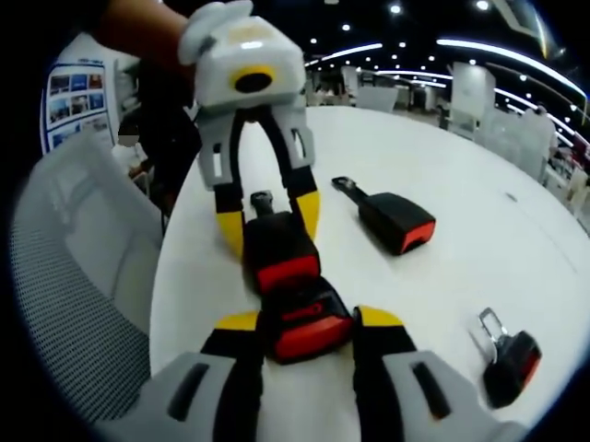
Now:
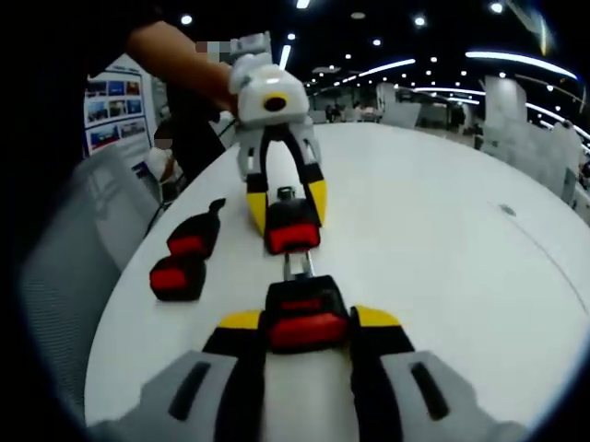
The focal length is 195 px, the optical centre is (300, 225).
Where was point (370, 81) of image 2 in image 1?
[332, 65]
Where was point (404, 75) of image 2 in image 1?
[368, 59]
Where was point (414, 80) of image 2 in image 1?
[378, 63]
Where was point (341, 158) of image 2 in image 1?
[357, 145]
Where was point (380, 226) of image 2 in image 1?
[448, 216]
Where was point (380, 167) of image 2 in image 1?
[401, 155]
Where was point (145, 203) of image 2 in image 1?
[143, 207]
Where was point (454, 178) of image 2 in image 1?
[461, 166]
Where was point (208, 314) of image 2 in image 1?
hidden
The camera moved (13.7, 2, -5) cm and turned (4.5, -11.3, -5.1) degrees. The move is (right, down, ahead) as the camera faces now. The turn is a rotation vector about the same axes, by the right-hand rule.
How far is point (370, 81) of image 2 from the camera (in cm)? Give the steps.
In image 1: (332, 65)
Lens distortion: too large to triangulate
Depth: about 444.2 cm
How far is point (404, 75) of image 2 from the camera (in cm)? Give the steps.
In image 1: (368, 59)
Lens distortion: too large to triangulate
Depth: about 376.3 cm
